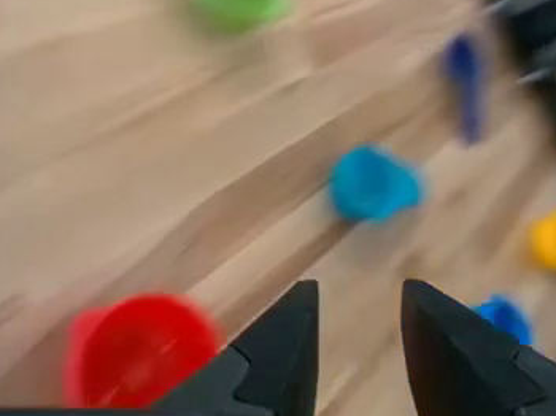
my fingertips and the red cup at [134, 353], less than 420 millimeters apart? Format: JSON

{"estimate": true}

